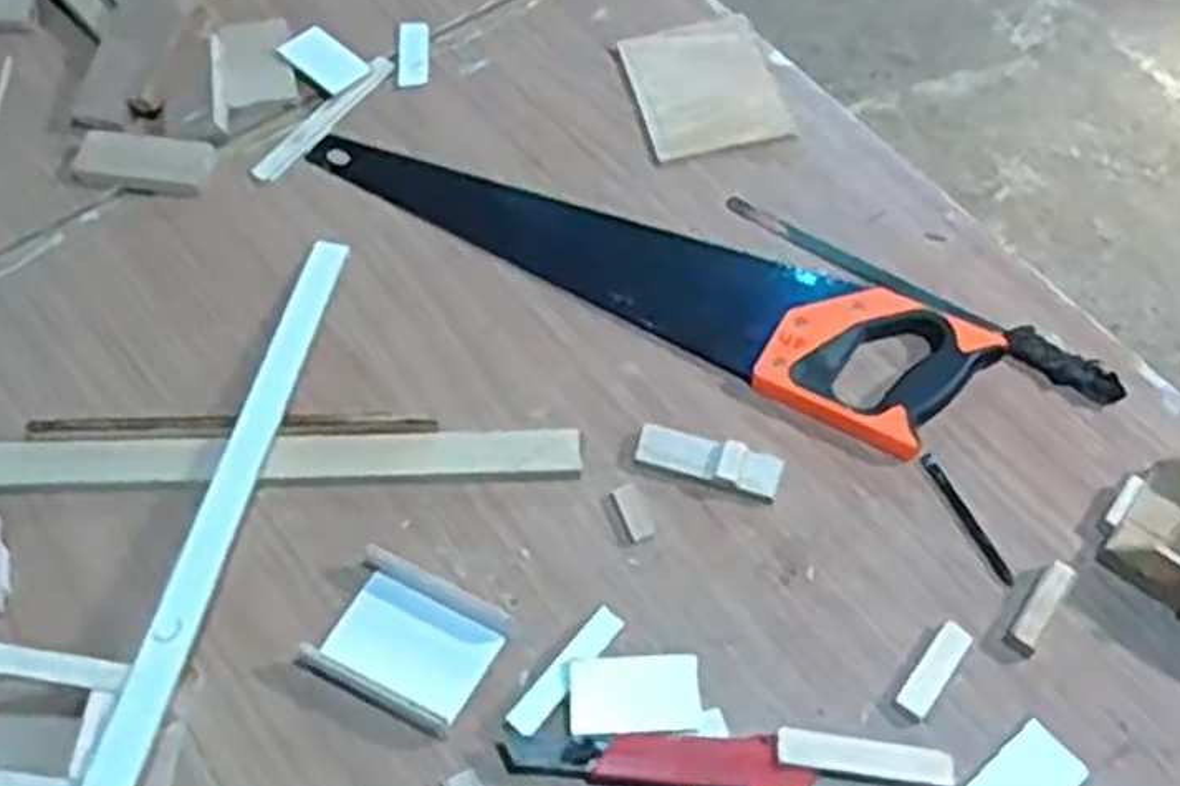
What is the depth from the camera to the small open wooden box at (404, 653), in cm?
72.3
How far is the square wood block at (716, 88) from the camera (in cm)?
98.4
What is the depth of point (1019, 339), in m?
0.872
